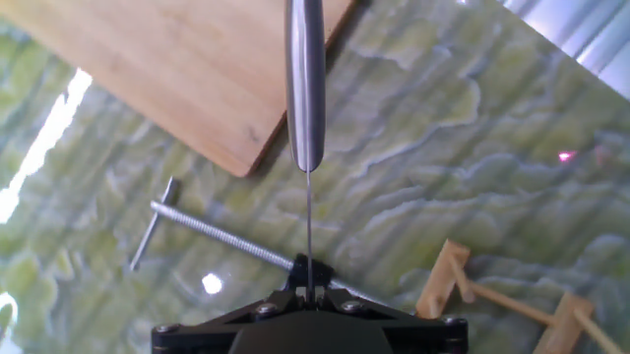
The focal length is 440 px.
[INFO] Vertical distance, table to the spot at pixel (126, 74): 1.6 centimeters.
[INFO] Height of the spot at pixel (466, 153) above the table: 0.0 centimeters.
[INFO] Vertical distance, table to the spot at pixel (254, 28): 1.7 centimeters.
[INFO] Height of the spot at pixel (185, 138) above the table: 1.5 centimeters.
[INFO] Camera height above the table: 42.7 centimeters.
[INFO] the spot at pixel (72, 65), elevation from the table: 1.7 centimeters.
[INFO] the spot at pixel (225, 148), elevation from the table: 1.5 centimeters.
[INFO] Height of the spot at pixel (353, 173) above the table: 0.0 centimeters.
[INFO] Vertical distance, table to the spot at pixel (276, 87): 1.6 centimeters.
